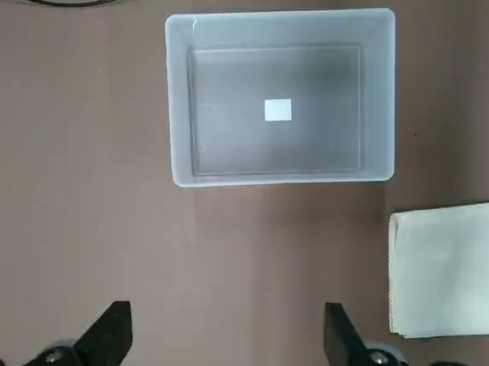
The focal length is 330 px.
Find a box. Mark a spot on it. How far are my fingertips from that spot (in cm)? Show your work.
Where the fingertips would meet: pixel (229, 307), depth ≈ 15.6 cm
Box: pixel (179, 102), depth ≈ 50.9 cm
Ahead = object depth - fingertip depth = 50.9 - 15.6 = 35.3 cm
Right of the fingertips ≈ -9.7 cm
Down from the fingertips ≈ -20.3 cm
Distance = √(ahead² + right² + down²) = √(35.3² + (-9.7)² + (-20.3)²) = 41.9 cm
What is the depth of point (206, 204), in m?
0.580
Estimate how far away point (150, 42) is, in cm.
55.3
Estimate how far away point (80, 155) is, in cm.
57.1
